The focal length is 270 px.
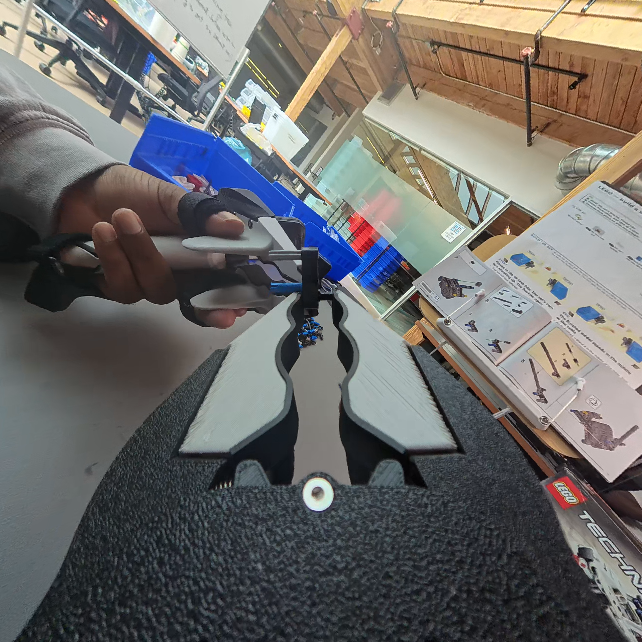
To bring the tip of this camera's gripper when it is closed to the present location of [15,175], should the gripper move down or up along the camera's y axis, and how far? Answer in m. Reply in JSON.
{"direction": "up", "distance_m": 0.077}

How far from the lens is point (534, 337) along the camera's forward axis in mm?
432

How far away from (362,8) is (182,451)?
669.9cm

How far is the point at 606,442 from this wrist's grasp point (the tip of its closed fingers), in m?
0.493

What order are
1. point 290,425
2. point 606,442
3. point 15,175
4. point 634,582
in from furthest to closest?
1. point 606,442
2. point 634,582
3. point 15,175
4. point 290,425

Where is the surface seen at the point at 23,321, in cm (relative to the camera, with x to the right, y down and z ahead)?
(-19.0, 0.1, 17.2)

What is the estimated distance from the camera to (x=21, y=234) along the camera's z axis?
7.63 inches

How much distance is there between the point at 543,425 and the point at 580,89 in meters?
4.595

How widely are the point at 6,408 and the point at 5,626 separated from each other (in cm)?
9.0

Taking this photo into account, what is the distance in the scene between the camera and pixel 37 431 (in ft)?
0.460

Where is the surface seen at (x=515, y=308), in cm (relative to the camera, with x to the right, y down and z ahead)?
(32.7, -2.2, 45.2)

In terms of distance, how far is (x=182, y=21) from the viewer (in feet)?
5.404

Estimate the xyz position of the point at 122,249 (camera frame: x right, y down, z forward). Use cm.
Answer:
(-11.8, -4.3, 16.1)

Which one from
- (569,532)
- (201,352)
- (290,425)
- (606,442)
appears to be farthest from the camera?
(606,442)

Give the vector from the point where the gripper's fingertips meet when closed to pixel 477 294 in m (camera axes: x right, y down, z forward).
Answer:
(0.270, -0.031, 0.313)

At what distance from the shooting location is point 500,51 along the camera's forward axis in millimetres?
3402

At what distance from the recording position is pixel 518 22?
8.968 ft

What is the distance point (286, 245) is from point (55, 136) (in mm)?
180

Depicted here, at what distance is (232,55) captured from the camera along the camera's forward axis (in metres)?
1.854

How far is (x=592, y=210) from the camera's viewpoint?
506mm

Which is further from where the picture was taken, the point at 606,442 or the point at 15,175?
the point at 606,442

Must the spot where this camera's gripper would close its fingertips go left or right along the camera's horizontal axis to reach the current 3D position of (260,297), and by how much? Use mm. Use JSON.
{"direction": "left", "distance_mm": 39}

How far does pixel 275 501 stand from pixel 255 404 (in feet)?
0.090

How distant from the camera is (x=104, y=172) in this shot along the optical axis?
18.0cm

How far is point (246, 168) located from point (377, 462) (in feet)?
2.240

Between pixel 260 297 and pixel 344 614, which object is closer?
pixel 344 614

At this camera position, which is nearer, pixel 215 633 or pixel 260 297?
pixel 215 633
